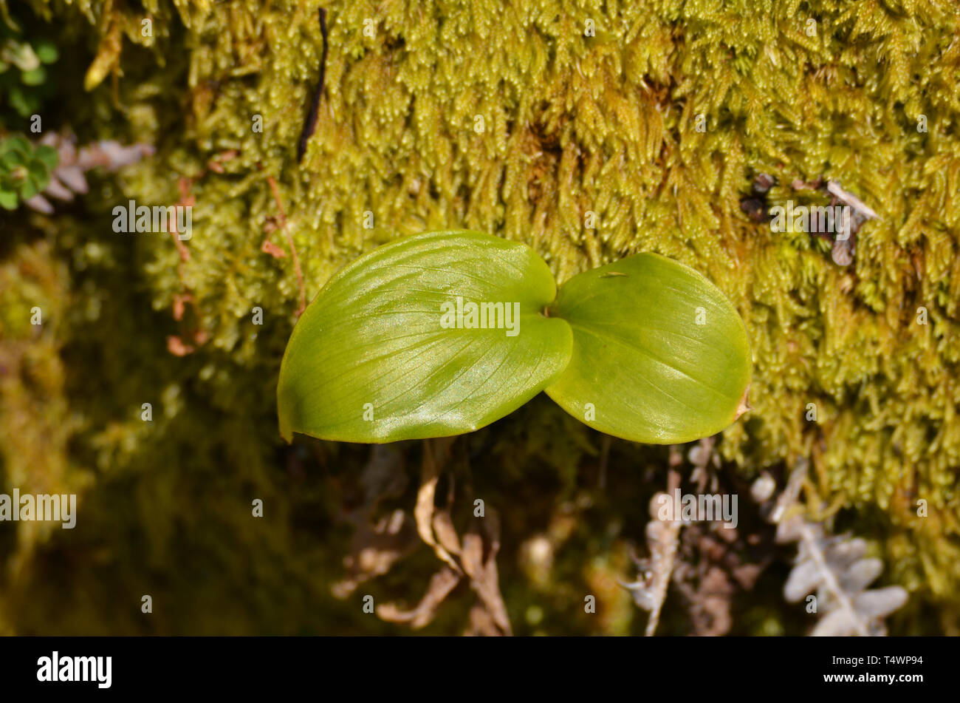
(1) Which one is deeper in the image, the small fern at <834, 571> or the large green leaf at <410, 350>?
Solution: the small fern
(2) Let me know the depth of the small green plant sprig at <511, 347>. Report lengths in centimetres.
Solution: ~15 cm
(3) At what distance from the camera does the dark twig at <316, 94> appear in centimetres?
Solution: ~18 cm
